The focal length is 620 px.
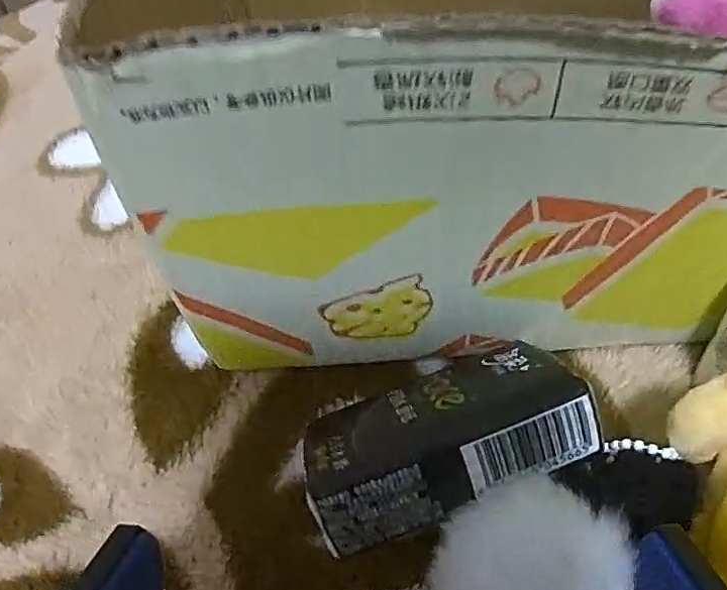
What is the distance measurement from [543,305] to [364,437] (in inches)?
2.25

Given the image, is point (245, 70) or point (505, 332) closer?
point (245, 70)

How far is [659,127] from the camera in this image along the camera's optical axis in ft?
0.333

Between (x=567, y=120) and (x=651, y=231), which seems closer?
(x=567, y=120)

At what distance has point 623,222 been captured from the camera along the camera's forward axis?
0.411 feet

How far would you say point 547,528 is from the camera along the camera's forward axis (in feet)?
0.360

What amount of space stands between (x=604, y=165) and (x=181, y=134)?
0.077 metres

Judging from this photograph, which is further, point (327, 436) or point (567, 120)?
point (327, 436)

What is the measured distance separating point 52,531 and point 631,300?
17.6 centimetres

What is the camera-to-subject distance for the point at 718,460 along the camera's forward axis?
12.1 cm

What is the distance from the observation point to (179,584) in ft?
0.495

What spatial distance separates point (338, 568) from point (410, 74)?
123 millimetres

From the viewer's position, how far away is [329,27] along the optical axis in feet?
0.283

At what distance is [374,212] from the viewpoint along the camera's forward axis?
123 mm

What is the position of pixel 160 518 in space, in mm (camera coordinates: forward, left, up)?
(160, 58, -61)

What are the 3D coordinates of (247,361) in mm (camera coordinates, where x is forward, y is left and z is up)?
(173, 33, -18)

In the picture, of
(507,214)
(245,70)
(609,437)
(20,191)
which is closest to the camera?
(245,70)

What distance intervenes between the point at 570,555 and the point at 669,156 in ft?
0.259

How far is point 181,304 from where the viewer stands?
15.0cm

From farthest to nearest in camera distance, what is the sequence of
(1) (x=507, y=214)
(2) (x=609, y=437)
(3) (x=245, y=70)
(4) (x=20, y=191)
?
(4) (x=20, y=191), (2) (x=609, y=437), (1) (x=507, y=214), (3) (x=245, y=70)

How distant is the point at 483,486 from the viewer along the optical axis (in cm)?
12.5

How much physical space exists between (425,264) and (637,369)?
0.080m

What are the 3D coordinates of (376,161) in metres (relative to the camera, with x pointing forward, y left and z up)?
(0.111, -0.002, 0.024)
